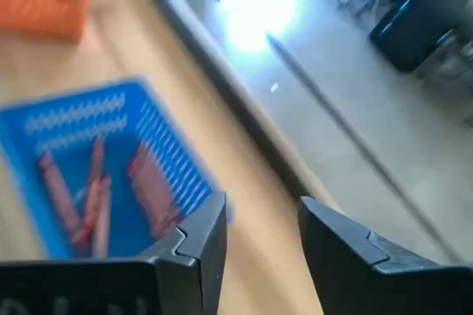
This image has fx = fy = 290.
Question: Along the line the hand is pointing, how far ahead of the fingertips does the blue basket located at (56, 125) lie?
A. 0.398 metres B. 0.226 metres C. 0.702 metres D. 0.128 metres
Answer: D.

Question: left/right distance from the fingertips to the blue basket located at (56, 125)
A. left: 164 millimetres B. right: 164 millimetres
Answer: A.

